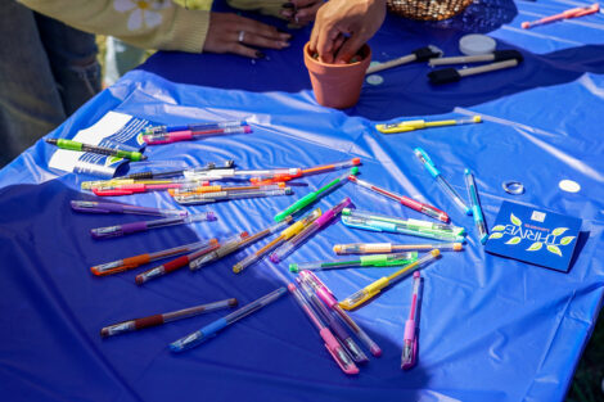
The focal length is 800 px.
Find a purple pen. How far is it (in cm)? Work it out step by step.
Location: (149, 225)
Opposite edges: (91, 234), (213, 215)
Apparent size = sqrt((213 - 91)**2 + (234 - 215)**2) = 123 px
Physical size ~ 14.5 cm
Distance from the camera = focal length * physical size / apparent size = 800 * 14.5 / 123 = 94.3 cm
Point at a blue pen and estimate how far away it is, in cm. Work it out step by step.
Location: (399, 229)
Opposite edges: (342, 220), (464, 239)
Apparent size = sqrt((464 - 342)**2 + (239 - 220)**2) = 123 px
Physical size ~ 14.5 cm
Distance from the camera = focal length * physical size / apparent size = 800 * 14.5 / 123 = 94.3 cm
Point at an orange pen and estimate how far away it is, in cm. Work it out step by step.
Location: (148, 258)
Opposite edges: (93, 272), (217, 240)
Apparent size = sqrt((217 - 93)**2 + (272 - 240)**2) = 128 px
Physical size ~ 14.5 cm
Distance from the camera = focal length * physical size / apparent size = 800 * 14.5 / 128 = 90.6 cm
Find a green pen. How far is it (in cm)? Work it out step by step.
Location: (357, 262)
Opposite edges: (289, 269), (417, 257)
Apparent size = sqrt((417 - 289)**2 + (269 - 257)**2) = 129 px
Physical size ~ 14.4 cm
Distance from the camera = focal length * physical size / apparent size = 800 * 14.4 / 129 = 89.3 cm
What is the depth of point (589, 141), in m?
1.039
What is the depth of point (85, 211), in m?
0.970
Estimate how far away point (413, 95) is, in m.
1.134
